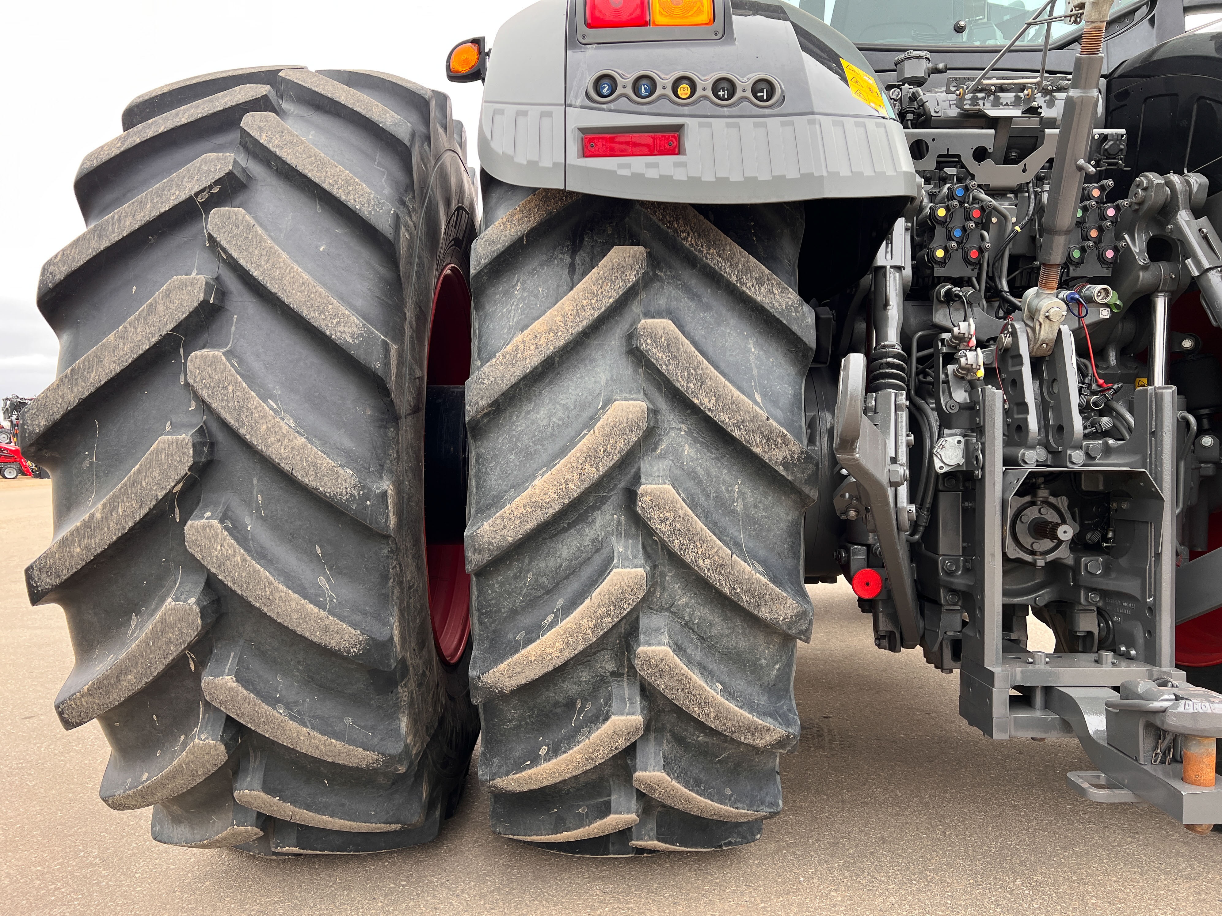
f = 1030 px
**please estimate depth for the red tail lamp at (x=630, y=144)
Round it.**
The depth is 1.97 m.

